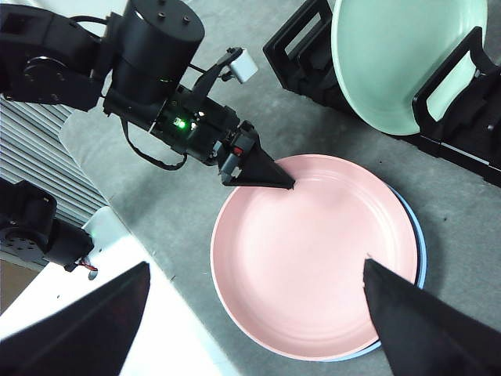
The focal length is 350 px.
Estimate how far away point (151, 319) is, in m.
0.451
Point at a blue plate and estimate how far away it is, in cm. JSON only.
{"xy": [421, 251], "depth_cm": 33.0}
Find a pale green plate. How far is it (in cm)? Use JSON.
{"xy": [399, 55], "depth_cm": 37.3}
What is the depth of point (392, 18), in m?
0.355
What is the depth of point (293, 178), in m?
0.411
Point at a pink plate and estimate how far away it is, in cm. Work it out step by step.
Pixel: (313, 251)
Edges: (254, 340), (373, 174)
Apparent size = √((373 − 254)² + (340 − 174)²) = 204 px
Physical size ≈ 20.4 cm
Depth = focal length × physical size / apparent size = 350 × 20.4 / 204 = 35.0 cm
